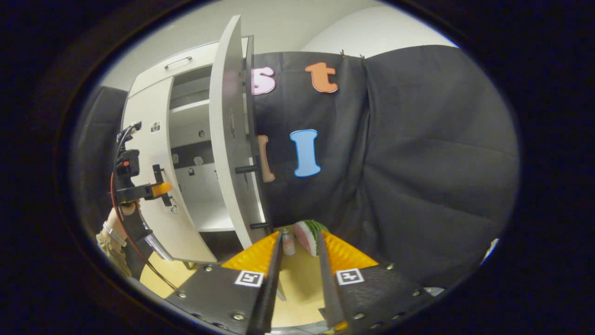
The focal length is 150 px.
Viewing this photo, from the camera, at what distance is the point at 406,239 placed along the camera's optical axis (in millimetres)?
670

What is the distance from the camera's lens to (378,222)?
0.930 metres

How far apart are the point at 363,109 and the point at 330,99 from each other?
0.806ft

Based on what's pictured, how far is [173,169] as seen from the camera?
1.240 ft

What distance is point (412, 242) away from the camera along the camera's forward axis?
628 millimetres

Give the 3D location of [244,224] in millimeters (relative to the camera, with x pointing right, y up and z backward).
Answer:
(-69, -78, -172)

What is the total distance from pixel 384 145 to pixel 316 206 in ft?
2.129

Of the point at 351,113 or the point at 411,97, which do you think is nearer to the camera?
the point at 411,97

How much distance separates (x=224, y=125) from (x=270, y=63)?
0.973 meters

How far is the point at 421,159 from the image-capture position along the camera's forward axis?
1.999ft

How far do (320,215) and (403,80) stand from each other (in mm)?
1194

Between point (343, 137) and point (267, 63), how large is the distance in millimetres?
783

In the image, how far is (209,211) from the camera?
579 mm

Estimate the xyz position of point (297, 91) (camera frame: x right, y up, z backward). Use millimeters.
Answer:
(-5, 568, -818)

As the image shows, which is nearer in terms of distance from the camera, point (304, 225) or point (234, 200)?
point (234, 200)

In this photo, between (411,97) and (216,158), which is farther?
(411,97)

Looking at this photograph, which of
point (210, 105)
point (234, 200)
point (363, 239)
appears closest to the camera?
point (210, 105)

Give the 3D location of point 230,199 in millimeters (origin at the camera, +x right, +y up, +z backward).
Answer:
(-79, -37, -160)

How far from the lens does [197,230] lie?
44.4 cm

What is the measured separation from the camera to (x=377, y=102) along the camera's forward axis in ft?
2.671

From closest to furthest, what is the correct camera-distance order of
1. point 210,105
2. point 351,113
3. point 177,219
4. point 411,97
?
point 210,105
point 177,219
point 411,97
point 351,113

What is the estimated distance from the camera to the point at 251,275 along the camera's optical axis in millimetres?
63

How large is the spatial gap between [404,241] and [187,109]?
4.351 ft
